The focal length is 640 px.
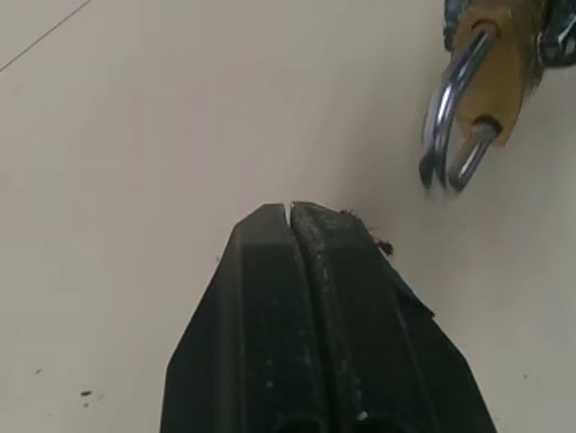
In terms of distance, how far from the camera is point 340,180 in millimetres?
246

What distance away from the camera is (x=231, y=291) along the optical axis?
7.3 centimetres

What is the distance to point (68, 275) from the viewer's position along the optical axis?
211 millimetres

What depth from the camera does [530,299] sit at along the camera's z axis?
0.669 ft

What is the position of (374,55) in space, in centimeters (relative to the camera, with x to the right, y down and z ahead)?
(4.3, -8.1, 31.6)

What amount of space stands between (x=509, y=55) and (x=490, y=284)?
0.401ft

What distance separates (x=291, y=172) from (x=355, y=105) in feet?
0.18

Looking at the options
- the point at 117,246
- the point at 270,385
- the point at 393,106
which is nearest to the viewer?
the point at 270,385

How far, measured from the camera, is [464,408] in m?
0.07

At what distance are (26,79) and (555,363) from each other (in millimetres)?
262

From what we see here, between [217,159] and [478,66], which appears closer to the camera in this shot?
[478,66]

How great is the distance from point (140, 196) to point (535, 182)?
14.9 cm

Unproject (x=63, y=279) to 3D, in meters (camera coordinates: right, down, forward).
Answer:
(-0.075, 0.021, 0.209)

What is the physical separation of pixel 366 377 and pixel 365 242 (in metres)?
0.02

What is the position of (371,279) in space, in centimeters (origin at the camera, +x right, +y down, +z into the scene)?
(0.9, 0.7, 7.3)

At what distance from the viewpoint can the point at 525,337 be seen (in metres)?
0.19

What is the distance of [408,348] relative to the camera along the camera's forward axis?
67 millimetres

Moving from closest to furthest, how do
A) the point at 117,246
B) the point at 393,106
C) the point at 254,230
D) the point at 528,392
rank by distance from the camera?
1. the point at 254,230
2. the point at 528,392
3. the point at 117,246
4. the point at 393,106

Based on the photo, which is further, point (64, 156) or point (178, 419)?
point (64, 156)

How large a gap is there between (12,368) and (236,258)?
137 millimetres

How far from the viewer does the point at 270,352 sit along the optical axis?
6.4 cm

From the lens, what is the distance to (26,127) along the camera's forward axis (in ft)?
0.90

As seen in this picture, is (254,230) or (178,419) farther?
(254,230)
